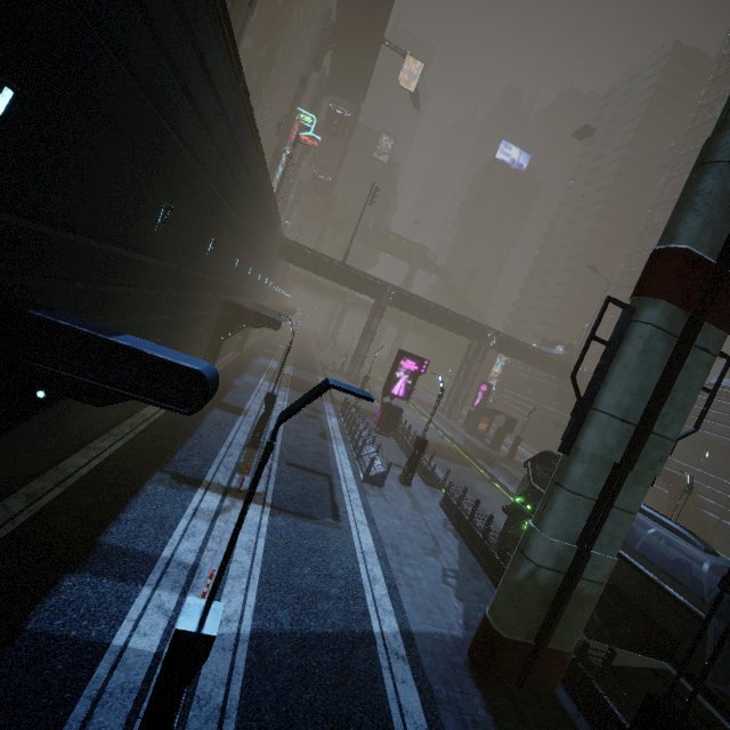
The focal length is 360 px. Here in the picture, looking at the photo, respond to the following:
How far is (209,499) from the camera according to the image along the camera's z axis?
10805 mm

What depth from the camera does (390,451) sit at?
22.6 m

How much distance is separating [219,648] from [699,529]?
3766cm

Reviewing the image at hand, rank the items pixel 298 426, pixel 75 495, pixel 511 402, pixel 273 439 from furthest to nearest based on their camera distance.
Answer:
pixel 511 402, pixel 298 426, pixel 75 495, pixel 273 439

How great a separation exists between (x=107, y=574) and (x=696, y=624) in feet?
41.7

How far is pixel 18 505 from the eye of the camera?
7945 millimetres

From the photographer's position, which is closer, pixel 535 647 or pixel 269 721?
pixel 269 721

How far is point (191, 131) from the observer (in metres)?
9.94

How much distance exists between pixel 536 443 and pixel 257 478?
51.8 m

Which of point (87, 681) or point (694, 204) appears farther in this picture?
point (694, 204)

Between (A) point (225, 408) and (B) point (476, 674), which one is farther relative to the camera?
(A) point (225, 408)

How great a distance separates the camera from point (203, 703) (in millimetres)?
5715

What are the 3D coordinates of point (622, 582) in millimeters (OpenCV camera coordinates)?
(6997, 5911, 9930)

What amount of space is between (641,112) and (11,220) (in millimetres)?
103890

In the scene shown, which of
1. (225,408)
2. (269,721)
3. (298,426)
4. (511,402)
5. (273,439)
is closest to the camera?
(273,439)

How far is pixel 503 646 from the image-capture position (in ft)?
26.5

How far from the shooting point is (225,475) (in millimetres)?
12461

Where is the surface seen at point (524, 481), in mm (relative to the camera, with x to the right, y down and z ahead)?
(12424, 9129, 28500)

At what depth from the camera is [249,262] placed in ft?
87.0

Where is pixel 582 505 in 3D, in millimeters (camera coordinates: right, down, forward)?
(4714, 3056, 7918)

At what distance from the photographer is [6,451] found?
7672 mm

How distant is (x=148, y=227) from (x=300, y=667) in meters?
11.1

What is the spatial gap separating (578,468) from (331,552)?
700 cm
